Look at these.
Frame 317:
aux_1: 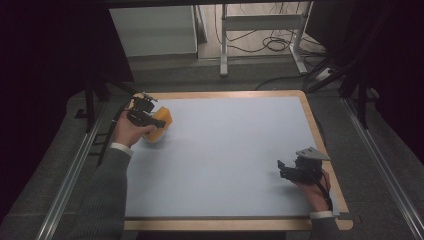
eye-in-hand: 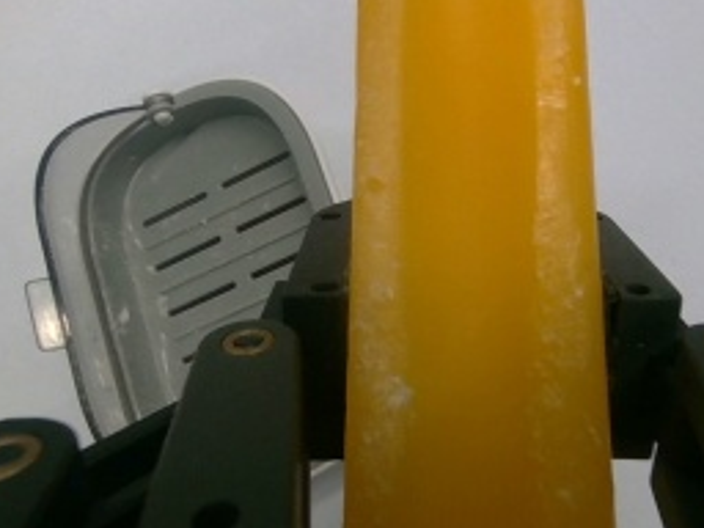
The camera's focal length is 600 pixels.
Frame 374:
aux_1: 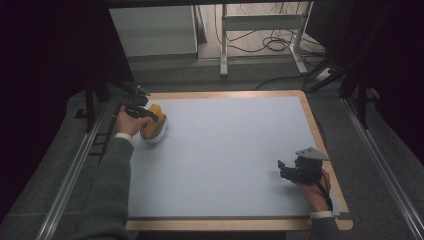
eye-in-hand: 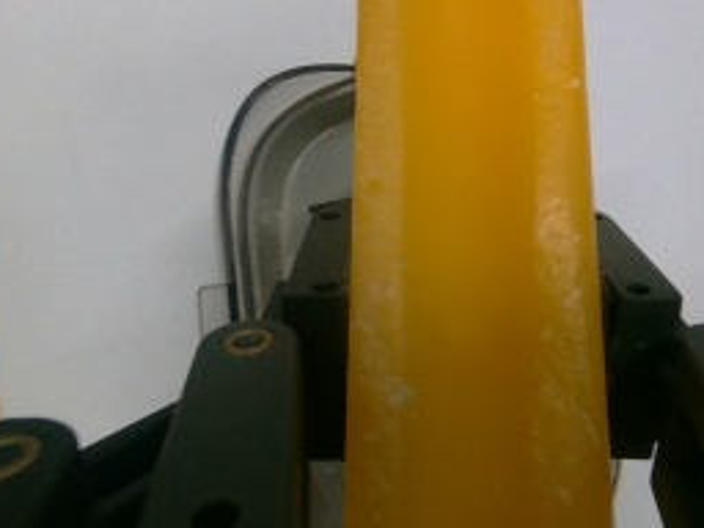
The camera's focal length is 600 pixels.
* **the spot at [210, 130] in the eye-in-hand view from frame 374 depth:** 19.5 cm
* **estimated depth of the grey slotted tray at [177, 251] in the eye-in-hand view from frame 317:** 20.4 cm
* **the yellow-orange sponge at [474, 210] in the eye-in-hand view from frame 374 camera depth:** 7.5 cm
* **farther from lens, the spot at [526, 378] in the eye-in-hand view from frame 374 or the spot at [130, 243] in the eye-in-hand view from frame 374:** the spot at [130, 243] in the eye-in-hand view from frame 374
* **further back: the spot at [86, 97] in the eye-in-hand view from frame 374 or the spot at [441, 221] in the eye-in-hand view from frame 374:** the spot at [86, 97] in the eye-in-hand view from frame 374
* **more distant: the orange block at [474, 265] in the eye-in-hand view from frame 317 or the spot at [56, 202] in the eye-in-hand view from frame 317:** the spot at [56, 202] in the eye-in-hand view from frame 317
